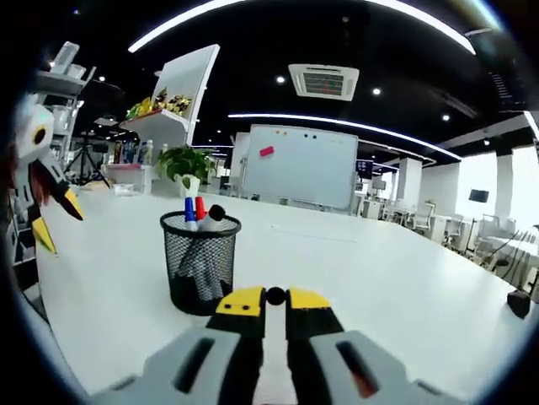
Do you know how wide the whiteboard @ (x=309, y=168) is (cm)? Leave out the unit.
57.8
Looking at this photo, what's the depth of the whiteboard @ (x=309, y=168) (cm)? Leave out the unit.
134.6
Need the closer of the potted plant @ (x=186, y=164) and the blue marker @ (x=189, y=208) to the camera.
blue marker
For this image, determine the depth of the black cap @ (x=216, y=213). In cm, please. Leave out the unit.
13.8
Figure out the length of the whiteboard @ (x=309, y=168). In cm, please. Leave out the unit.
87.9
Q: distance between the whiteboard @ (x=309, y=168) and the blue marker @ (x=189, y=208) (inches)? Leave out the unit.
48.6
